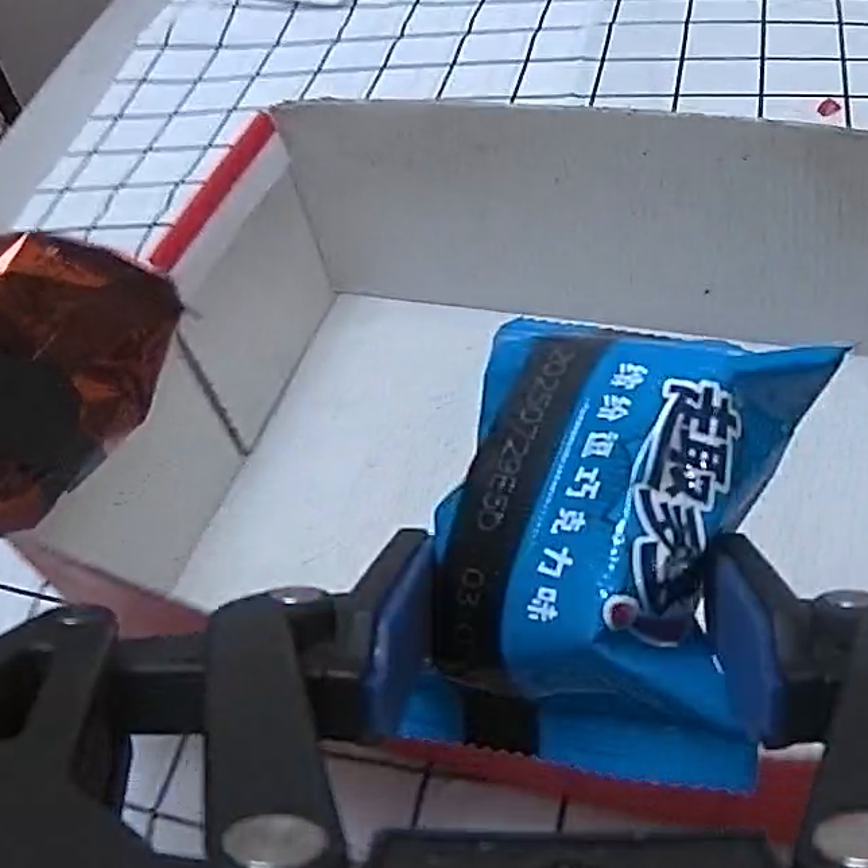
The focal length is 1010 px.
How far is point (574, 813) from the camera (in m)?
0.298
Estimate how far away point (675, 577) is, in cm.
13.2
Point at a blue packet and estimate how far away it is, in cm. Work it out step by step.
Position in the image: (622, 450)
Opposite edges: (577, 767), (658, 337)
Span in the image = sqrt((658 - 577)^2 + (767 - 337)^2) = 438 px
Real span ≈ 6.4 cm
Distance = focal length * real span / span in the image = 1010 * 6.4 / 438 = 14.8 cm
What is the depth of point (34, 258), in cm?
17.0
